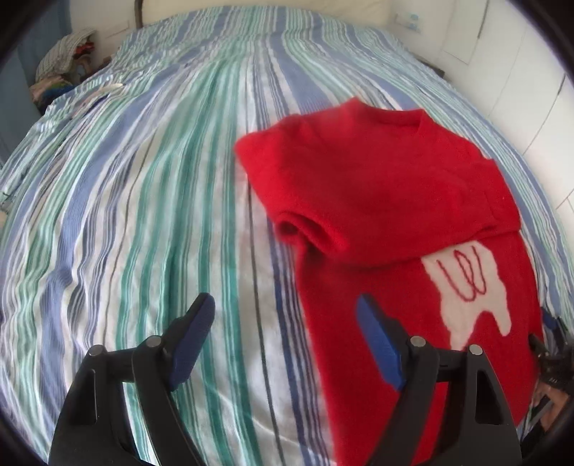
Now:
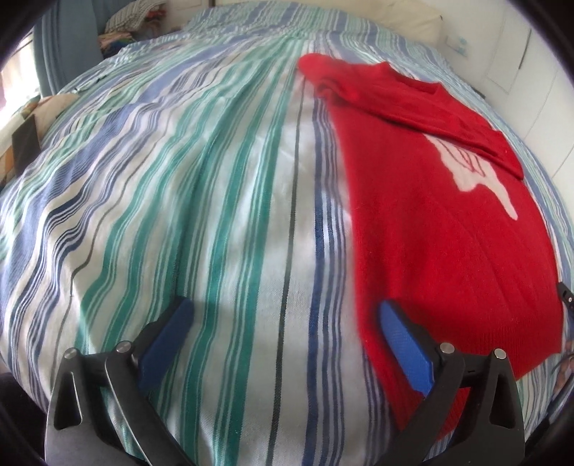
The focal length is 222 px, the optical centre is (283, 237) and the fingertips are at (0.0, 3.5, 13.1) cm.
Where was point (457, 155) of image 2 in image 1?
[458, 278]
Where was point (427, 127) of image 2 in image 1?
[427, 247]
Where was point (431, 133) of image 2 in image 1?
[429, 253]
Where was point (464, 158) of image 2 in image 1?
[466, 277]
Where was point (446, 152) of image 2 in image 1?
[447, 283]
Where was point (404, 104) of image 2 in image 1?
[395, 207]
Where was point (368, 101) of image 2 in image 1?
[354, 248]
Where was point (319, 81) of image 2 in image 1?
[278, 217]
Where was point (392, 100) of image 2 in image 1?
[381, 209]
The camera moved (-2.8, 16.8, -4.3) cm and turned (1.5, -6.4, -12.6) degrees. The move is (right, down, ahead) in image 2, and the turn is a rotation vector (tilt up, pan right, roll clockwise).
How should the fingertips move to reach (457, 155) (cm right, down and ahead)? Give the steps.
In image 1: (458, 278)
Lens distortion: too large to triangulate
Depth ≈ 17.6 cm
Right of the camera ≈ 19.1 cm
Down from the camera ≈ -9.1 cm
From the fingertips = (right, down, depth) - fingertips = (19.1, -9.1, 17.6) - (0.0, 3.5, 13.1) = (19.1, -12.6, 4.5) cm
Between the fingers? no
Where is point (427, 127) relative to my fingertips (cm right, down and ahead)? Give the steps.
In image 1: (427, 247)
Lens distortion: too large to triangulate
Depth ≈ 18.4 cm
Right of the camera ≈ 15.8 cm
Down from the camera ≈ -12.1 cm
From the fingertips = (right, down, depth) - fingertips = (15.8, -12.1, 18.4) - (0.0, 3.5, 13.1) = (15.8, -15.6, 5.3) cm
Between the fingers? no
